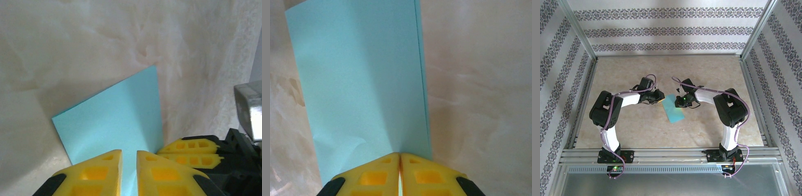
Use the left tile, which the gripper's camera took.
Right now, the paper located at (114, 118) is 38 millimeters from the gripper tips.
